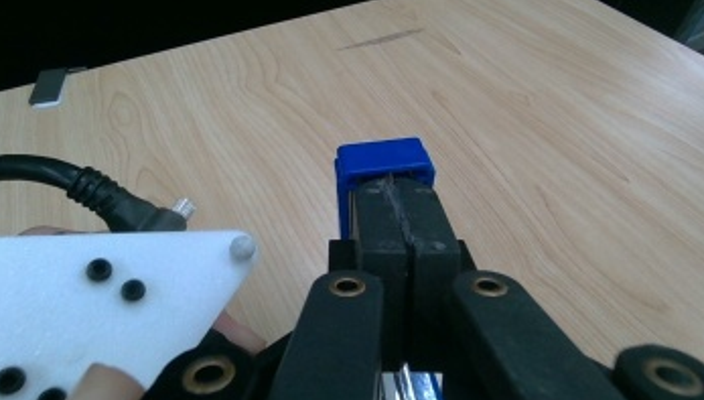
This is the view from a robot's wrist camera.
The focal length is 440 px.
The camera depth at the spot at pixel (x=356, y=340) is 2.3 inches.
Between the spot at pixel (x=356, y=340) and the spot at pixel (x=494, y=299), the distance is 0.9 inches.
The distance from the camera to the spot at pixel (x=37, y=329) is 2.8 inches.
In camera coordinates, the spot at pixel (x=250, y=147) has a depth of 12.2 inches.
Comparing the spot at pixel (x=589, y=147) and the spot at pixel (x=589, y=303), the smaller distance from the camera belongs to the spot at pixel (x=589, y=303).
As far as I can tell, the spot at pixel (x=494, y=299) is 2.7 inches from the camera.
